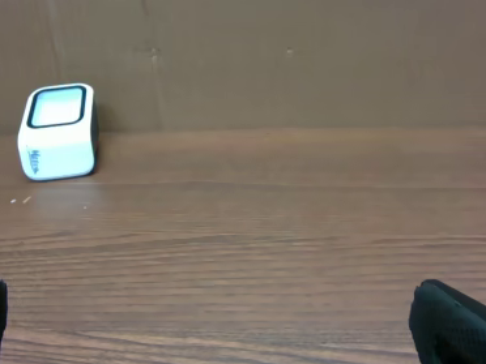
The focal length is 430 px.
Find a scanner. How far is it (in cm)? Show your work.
Location: (59, 129)
Opposite edges: (18, 132), (97, 132)
Size in pixels = 97 - 18 = 79 px
True size: about 9.4 cm
Distance = focal length * true size / size in pixels = 430 * 9.4 / 79 = 51.2 cm
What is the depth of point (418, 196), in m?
0.444
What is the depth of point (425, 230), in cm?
39.2
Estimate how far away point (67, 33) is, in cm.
61.0
